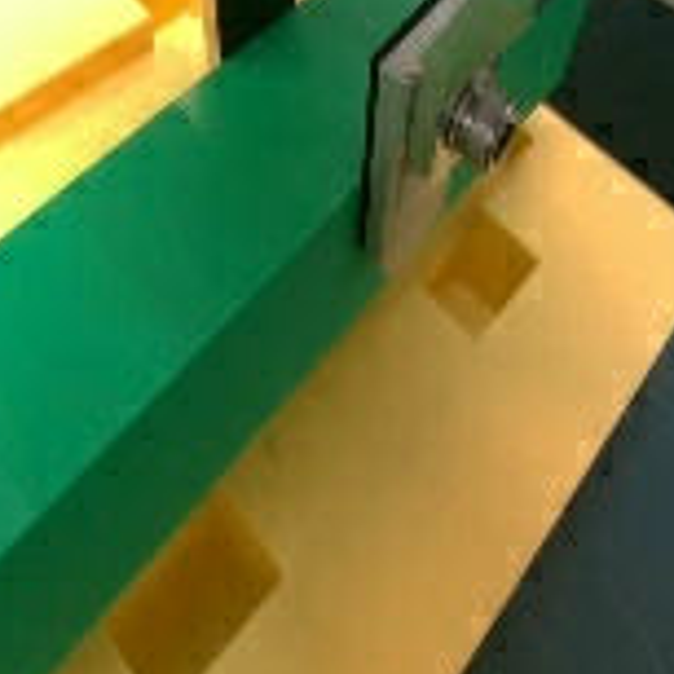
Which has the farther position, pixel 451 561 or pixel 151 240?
pixel 451 561

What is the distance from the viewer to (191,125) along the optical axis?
0.416 feet

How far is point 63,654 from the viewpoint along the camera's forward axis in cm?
11.1

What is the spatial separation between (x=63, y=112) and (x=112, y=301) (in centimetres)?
12.7

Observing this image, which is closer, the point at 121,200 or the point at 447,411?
the point at 121,200

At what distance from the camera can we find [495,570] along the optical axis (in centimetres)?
15.4

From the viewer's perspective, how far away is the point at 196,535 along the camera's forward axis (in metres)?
0.166

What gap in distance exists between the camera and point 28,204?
192mm

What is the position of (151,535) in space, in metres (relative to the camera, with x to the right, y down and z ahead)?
(-0.032, 0.026, 0.117)

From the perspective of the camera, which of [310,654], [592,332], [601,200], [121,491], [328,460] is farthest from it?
[601,200]

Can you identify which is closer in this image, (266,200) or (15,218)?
(266,200)

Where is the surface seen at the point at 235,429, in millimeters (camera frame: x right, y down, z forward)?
(-19, 13, 126)

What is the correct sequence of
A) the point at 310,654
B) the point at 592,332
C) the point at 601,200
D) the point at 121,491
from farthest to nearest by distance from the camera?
1. the point at 601,200
2. the point at 592,332
3. the point at 310,654
4. the point at 121,491

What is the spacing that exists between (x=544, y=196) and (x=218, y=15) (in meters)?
0.117

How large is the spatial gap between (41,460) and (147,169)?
4.5cm

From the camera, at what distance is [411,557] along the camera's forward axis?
0.152 m

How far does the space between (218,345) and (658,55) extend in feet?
0.732

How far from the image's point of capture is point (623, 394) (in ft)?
0.594

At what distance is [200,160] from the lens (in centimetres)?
12.3

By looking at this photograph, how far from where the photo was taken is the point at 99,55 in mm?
216

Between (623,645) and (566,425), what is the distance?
0.069 metres

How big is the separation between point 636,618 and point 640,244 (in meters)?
0.084

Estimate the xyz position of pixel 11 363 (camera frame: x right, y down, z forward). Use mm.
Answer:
(-49, 3, 100)
